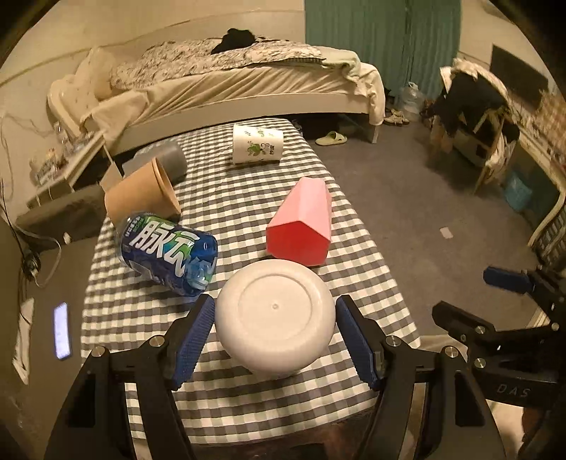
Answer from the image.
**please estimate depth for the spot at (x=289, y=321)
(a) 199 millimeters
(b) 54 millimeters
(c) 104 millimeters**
(c)

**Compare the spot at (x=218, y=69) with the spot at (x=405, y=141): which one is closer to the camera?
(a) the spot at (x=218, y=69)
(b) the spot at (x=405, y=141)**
(a)

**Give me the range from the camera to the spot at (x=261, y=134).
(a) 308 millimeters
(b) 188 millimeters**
(a)

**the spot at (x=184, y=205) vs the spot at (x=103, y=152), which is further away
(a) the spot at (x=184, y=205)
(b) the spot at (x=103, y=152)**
(b)

